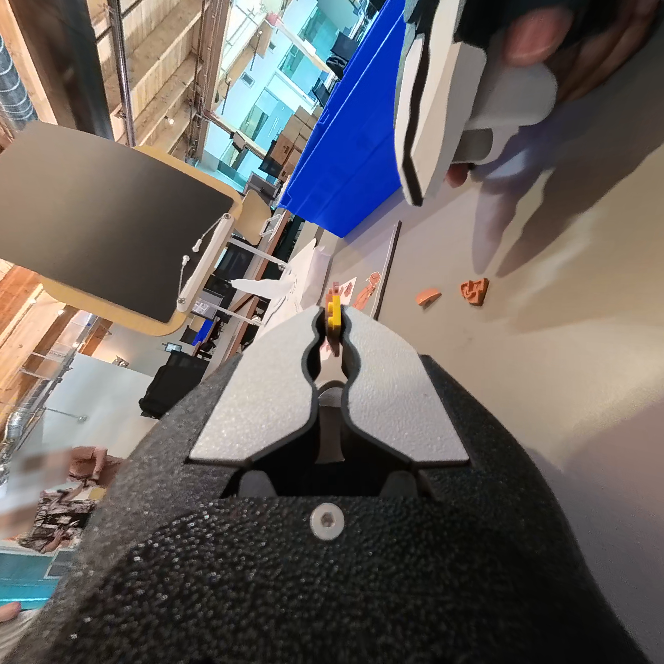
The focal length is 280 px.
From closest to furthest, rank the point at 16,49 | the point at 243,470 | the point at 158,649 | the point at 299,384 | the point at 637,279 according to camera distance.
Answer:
the point at 158,649, the point at 243,470, the point at 299,384, the point at 637,279, the point at 16,49

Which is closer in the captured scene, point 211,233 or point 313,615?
point 313,615

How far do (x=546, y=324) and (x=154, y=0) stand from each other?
6.947 m

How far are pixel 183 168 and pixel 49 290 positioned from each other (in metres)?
0.330

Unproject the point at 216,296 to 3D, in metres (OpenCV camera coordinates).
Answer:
(-0.986, -0.305, 2.375)

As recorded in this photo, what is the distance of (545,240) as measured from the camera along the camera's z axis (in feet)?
0.477

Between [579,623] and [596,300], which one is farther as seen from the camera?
[596,300]

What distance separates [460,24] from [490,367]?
143 millimetres

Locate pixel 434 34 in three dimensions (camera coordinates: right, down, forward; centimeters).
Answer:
(4.7, -13.6, 12.7)

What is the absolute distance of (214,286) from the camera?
2.569 m

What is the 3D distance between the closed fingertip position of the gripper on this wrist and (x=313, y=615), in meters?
0.116

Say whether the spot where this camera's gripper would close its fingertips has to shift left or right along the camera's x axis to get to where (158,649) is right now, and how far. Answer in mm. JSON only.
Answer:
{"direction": "left", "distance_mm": 22}

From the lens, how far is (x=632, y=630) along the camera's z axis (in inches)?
2.94

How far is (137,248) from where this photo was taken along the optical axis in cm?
51.3

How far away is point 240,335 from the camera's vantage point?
5.480ft

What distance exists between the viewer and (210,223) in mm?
553

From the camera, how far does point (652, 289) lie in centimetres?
10.2

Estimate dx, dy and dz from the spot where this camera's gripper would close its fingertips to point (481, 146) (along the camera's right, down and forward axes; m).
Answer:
(0.090, -0.100, 0.024)

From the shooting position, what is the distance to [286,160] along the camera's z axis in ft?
8.517

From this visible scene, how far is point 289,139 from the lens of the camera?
2445 mm

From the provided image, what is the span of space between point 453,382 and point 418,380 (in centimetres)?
1.0

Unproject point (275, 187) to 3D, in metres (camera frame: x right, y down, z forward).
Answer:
(-0.600, -1.527, 2.954)

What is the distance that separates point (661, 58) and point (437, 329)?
0.549 ft

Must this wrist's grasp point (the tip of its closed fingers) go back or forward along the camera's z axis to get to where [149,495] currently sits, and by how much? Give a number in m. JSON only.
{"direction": "back", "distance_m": 0.087}

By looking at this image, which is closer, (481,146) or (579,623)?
(579,623)

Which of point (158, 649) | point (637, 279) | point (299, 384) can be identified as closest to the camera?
point (158, 649)

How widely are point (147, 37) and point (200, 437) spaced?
23.245 feet
